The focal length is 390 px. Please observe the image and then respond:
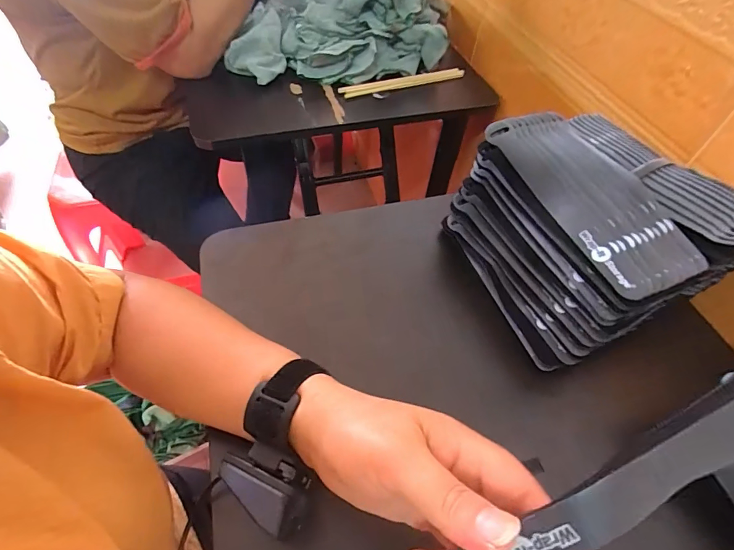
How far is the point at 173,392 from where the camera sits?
0.957ft

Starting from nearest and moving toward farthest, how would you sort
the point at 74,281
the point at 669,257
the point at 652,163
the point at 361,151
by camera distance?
the point at 74,281
the point at 669,257
the point at 652,163
the point at 361,151

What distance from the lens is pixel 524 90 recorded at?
667mm

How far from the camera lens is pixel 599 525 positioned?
6.11 inches

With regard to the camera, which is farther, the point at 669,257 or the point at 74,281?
the point at 669,257

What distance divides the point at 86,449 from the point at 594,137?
0.493 meters

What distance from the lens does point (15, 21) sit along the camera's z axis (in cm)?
56.7

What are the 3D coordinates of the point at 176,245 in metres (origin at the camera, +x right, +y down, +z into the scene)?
(-0.404, -0.063, 0.835)

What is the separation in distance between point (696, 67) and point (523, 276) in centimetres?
25.8

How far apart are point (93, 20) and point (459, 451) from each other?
644 mm

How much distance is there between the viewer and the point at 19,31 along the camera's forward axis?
0.571m

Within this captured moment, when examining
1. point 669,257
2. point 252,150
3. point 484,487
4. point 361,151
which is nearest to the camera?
point 484,487

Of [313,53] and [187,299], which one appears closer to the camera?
[187,299]

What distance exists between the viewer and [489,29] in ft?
2.186

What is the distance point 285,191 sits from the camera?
72.8cm

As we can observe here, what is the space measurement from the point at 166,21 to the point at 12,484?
0.542m

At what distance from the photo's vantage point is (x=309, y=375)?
0.837 feet

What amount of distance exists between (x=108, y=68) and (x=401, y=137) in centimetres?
64.4

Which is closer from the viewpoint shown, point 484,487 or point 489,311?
point 484,487

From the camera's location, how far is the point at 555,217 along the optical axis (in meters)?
0.338

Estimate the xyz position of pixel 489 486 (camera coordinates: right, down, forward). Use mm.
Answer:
(59, 102, 191)

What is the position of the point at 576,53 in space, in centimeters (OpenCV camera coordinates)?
(27.1, -28.7, 51.2)

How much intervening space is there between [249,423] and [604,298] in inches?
11.22
